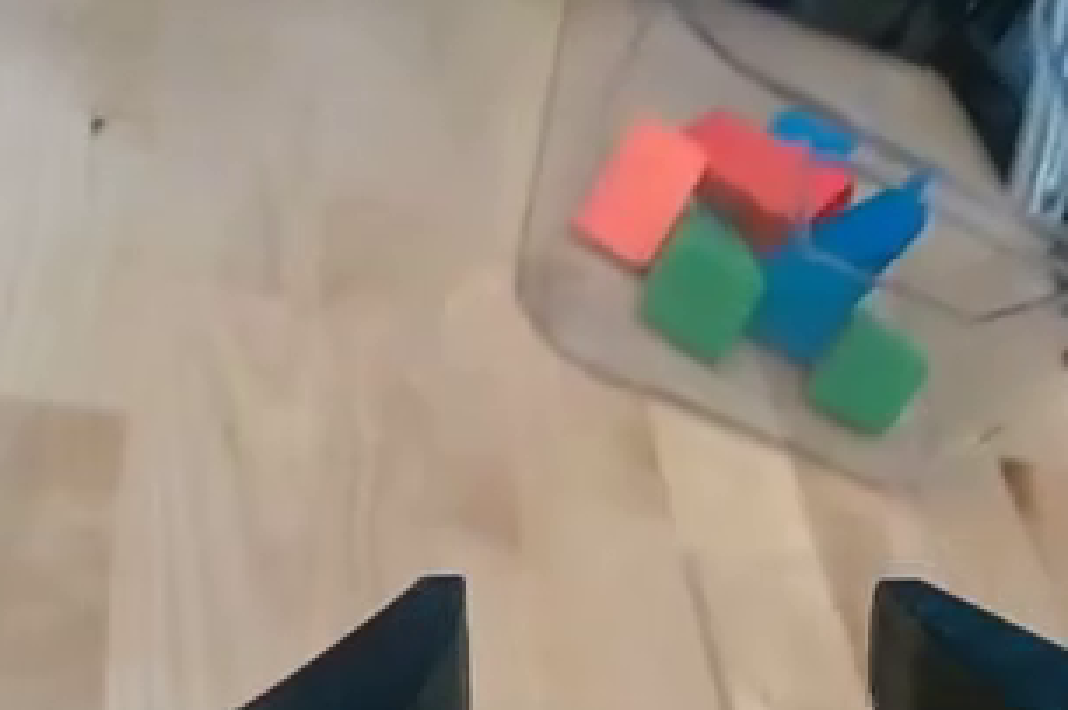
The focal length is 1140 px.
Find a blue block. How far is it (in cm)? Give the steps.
Pixel: (793, 299)
Opposite edges: (763, 283), (845, 324)
Apparent size = √((845 − 763)² + (324 − 283)²) = 92 px
Real size ≈ 2.7 cm
Distance from the camera = focal length × real size / apparent size = 1140 × 2.7 / 92 = 33.5 cm
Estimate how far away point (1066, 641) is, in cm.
35.1
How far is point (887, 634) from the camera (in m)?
0.103
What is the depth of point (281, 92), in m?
0.335
